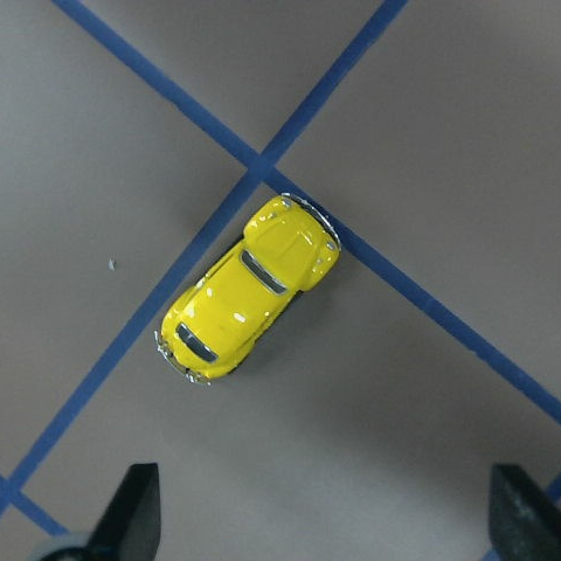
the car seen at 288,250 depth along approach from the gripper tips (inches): 5
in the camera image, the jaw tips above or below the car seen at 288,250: below
